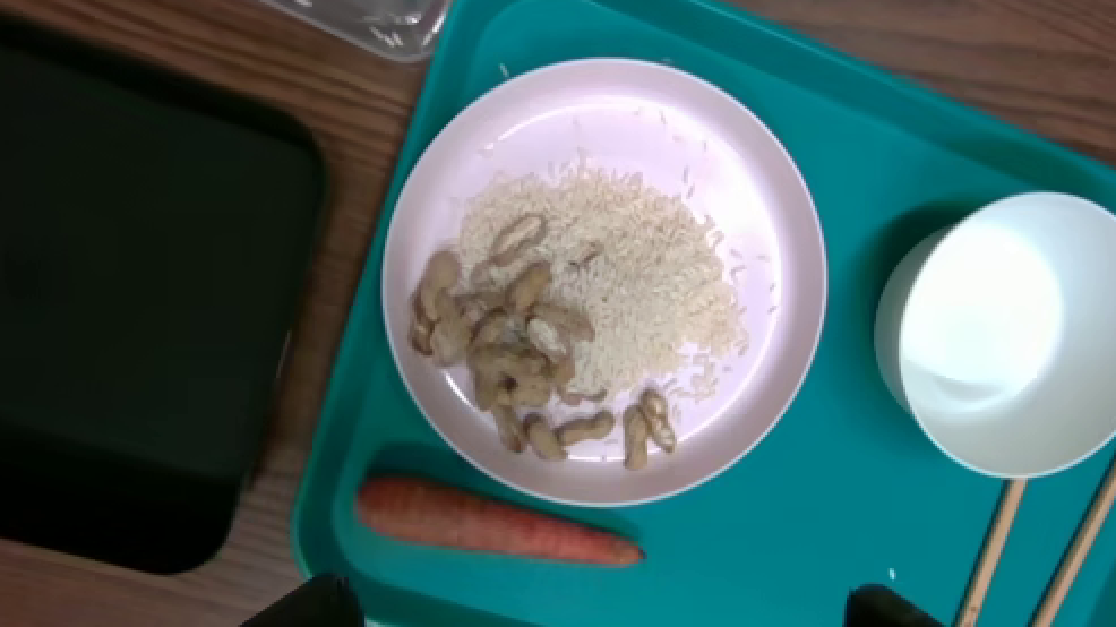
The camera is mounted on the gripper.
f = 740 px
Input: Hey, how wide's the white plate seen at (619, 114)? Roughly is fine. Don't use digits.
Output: one hundred eighty-six millimetres
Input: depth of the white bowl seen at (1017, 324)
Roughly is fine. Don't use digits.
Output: three hundred forty-eight millimetres
